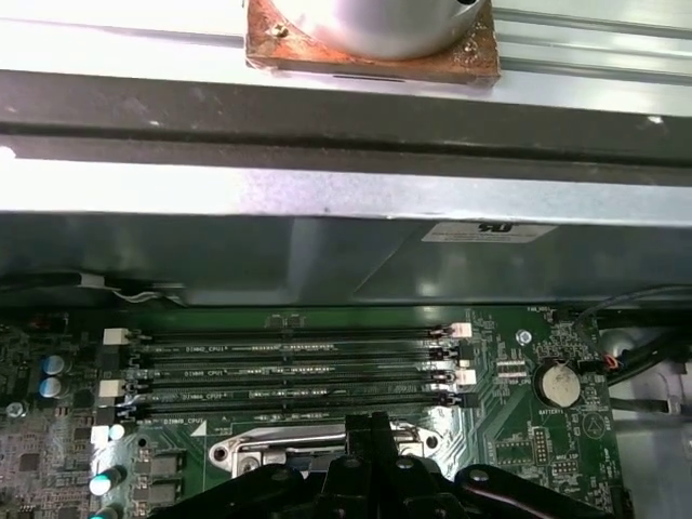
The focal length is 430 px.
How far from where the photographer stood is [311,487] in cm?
10.4

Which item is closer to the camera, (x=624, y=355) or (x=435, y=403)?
(x=435, y=403)

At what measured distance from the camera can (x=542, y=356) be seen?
0.215 meters

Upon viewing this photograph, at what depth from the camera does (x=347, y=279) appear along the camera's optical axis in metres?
0.152

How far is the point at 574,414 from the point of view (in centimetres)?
21.1

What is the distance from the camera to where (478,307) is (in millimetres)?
210

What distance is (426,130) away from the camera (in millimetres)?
60

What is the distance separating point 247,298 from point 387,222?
13.3 centimetres

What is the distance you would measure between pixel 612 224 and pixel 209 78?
0.790ft

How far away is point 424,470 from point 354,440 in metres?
0.030

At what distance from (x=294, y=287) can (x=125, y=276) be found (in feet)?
0.196

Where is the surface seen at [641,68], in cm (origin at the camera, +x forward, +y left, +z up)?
(29.8, -20.9, 13.7)

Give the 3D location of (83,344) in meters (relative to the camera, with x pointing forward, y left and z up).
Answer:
(0.185, 0.113, -0.035)

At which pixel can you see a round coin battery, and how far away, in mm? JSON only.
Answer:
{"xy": [557, 381], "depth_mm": 207}

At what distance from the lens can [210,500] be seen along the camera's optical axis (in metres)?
0.092

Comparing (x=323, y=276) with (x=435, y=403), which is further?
(x=435, y=403)

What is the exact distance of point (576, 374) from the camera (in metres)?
0.212
